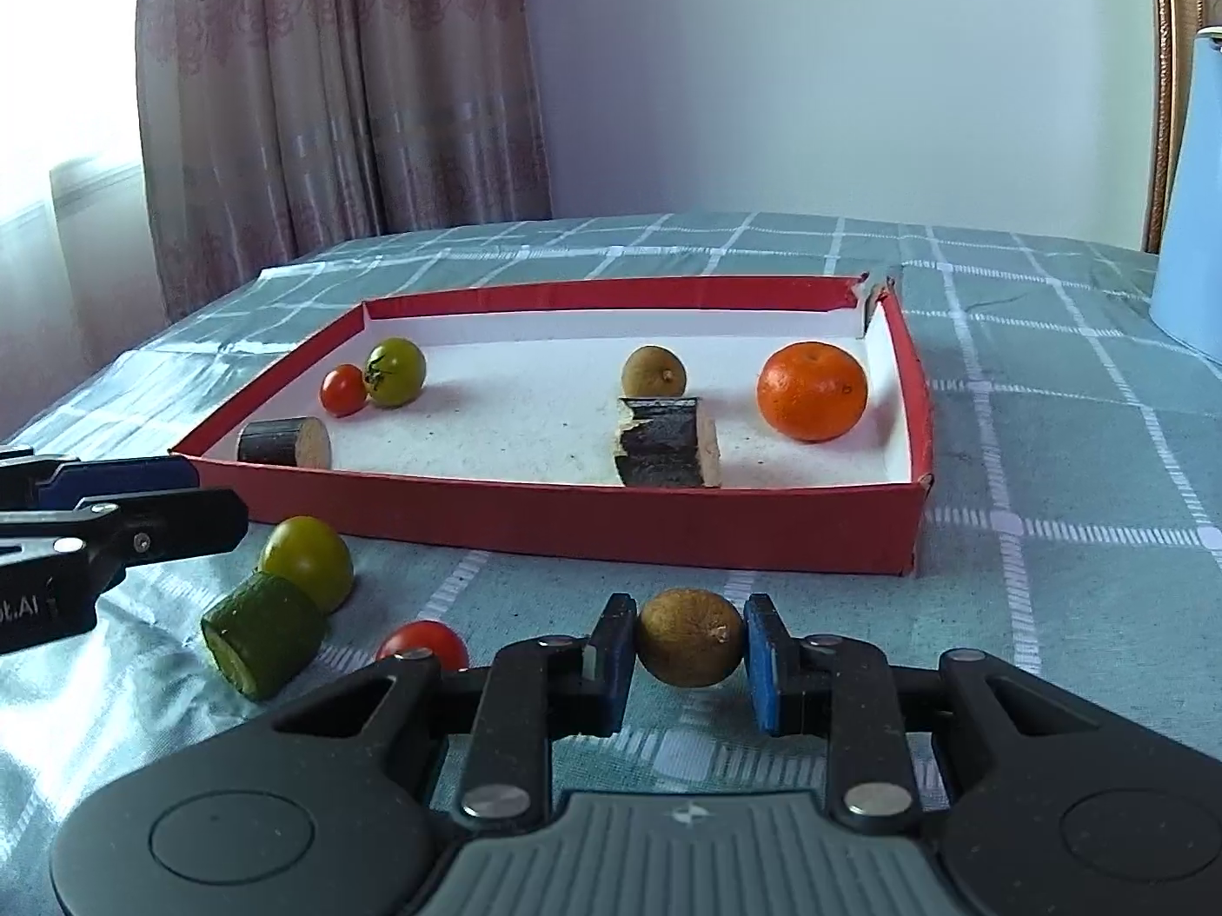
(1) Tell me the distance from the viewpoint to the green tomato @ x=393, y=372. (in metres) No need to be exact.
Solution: 0.30
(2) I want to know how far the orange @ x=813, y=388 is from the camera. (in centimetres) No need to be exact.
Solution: 25
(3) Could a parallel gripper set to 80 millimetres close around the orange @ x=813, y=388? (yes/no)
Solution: Yes.
